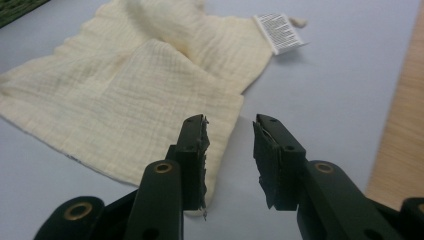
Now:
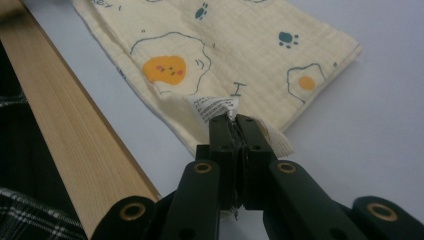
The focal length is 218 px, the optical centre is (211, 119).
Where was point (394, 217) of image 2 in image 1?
on the gripper
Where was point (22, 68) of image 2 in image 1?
out of view
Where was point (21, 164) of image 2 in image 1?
out of view
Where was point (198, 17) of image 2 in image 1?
moved
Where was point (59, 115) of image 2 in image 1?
out of view
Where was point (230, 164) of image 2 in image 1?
on the gripper
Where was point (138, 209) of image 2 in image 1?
on the gripper
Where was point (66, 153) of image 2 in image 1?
out of view
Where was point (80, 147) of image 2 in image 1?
out of view
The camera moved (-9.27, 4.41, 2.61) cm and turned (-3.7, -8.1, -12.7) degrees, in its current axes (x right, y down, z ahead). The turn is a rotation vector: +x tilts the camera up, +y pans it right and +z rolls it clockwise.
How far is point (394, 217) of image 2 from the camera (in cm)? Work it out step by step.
Same point in image 1: it moves with the camera, so can't triangulate
Depth by eye ~ 5.4 cm
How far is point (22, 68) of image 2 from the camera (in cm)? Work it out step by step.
Same point in image 1: out of view, so can't triangulate
Depth by eye ~ 24.0 cm
